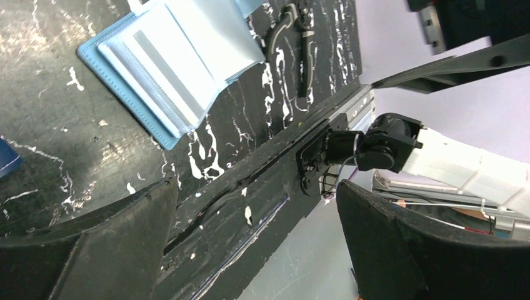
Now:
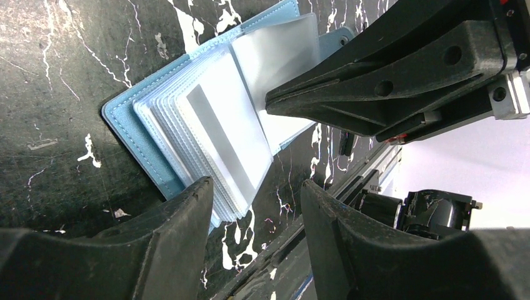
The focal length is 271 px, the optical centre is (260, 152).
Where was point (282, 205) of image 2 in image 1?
[241, 134]
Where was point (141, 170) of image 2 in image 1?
[113, 94]
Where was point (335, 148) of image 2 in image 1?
[290, 90]
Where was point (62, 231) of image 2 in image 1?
[65, 130]
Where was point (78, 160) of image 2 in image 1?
[67, 84]
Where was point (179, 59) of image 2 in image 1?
[127, 15]
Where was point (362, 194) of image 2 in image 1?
[327, 132]
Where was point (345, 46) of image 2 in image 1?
moved
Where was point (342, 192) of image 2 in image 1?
[308, 132]
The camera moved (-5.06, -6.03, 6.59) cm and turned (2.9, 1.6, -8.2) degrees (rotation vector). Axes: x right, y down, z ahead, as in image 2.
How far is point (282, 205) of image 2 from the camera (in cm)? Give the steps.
Match in image 1: (241, 134)
Lens distortion: small
With the camera's turn undone = (241, 134) rotated by (-2.9, -1.6, 8.2) degrees = (235, 145)
Disparity in y = 145 - 205 = -60 px
Pixels from centre = 145 - 152 = -7 px
Depth = (focal length * move down - pixels from centre * move ahead) / disparity = (271 * (-6.03) - (-7) * 6.59) / (-60) = (-1634.13 - (-46.13)) / (-60) = -1588 / (-60) = 26.5 cm
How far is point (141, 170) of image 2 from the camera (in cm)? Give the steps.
Match in image 1: (113, 94)
Lens distortion: small
With the camera's turn undone = (113, 94) rotated by (-2.9, -1.6, 8.2) degrees = (114, 86)
Disparity in y = 86 - 170 = -84 px
Pixels from centre = 86 - 152 = -66 px
Depth = (focal length * move down - pixels from centre * move ahead) / disparity = (271 * (-6.03) - (-66) * 6.59) / (-84) = (-1634.13 - (-434.94)) / (-84) = -1199.19 / (-84) = 14.3 cm
